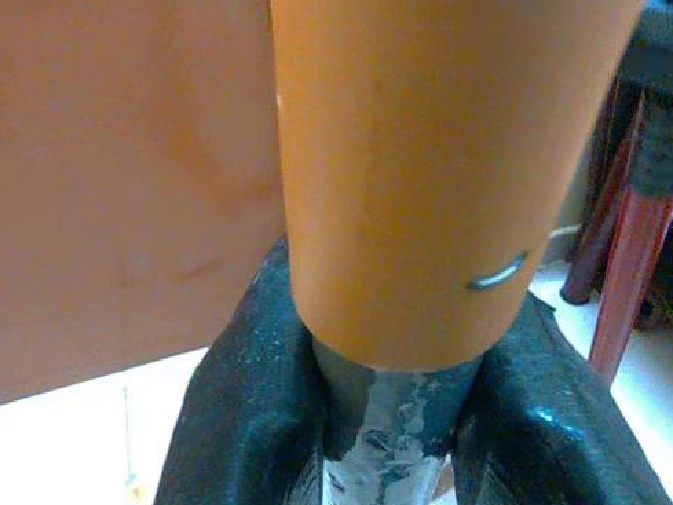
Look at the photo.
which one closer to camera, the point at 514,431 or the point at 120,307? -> The point at 514,431
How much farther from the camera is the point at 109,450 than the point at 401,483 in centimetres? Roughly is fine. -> Approximately 77 cm
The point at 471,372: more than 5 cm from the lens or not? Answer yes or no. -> Yes
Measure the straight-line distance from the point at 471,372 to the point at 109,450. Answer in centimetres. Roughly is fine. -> Approximately 91 cm
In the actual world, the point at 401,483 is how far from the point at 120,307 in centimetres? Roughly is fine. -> Approximately 86 cm
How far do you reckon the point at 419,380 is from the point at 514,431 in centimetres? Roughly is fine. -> Approximately 1 cm
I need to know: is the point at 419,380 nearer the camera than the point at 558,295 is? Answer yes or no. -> Yes
